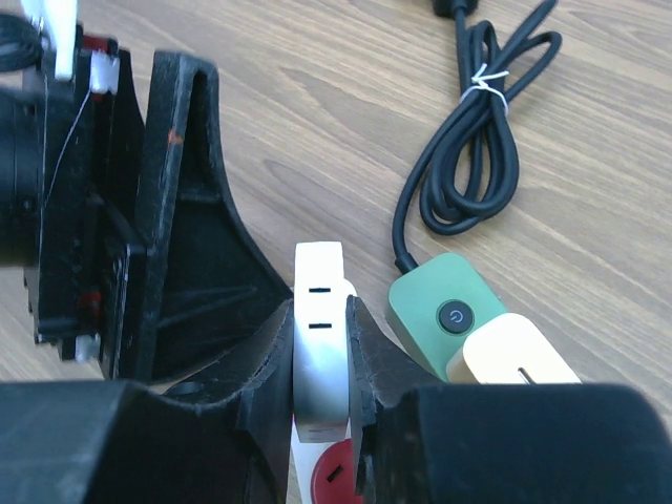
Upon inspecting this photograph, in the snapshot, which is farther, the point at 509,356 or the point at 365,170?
the point at 365,170

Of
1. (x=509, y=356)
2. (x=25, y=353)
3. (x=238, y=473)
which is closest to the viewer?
(x=238, y=473)

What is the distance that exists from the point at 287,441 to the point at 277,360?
2.8 cm

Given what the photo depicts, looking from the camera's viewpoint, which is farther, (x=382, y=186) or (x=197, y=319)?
(x=382, y=186)

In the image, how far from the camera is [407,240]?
244 mm

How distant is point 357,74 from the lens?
30.4cm

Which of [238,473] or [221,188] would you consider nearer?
[238,473]

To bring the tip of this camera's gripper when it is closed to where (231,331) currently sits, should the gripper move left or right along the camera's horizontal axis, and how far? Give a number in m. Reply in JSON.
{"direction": "left", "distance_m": 0.036}

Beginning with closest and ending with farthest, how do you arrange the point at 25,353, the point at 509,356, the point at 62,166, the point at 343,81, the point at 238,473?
the point at 238,473 → the point at 62,166 → the point at 509,356 → the point at 25,353 → the point at 343,81

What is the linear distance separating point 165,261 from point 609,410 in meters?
0.11

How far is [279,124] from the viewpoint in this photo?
0.29 m

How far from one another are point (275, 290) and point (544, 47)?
0.28 m

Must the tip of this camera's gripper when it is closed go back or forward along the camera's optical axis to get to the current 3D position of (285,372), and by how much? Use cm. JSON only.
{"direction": "back", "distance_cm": 5.0}

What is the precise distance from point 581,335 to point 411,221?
11.0cm

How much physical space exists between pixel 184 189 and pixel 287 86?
0.688 feet

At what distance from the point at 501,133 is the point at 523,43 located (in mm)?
66

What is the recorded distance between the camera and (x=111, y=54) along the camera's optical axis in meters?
0.12

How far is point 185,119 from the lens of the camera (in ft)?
0.35

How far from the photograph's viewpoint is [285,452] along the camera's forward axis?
0.10m

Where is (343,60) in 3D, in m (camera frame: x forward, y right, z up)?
(0.311, 0.004, 0.146)

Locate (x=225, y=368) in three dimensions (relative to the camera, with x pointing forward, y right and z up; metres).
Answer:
(0.086, -0.024, -0.024)

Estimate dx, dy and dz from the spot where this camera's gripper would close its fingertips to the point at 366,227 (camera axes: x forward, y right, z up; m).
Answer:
(0.101, 0.023, 0.036)

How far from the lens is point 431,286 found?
202 mm

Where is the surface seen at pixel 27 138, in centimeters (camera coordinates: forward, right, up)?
(11.0, -8.3, 3.1)

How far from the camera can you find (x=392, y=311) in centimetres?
20.3

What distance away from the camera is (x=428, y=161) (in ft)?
0.83

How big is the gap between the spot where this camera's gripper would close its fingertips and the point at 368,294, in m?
0.09
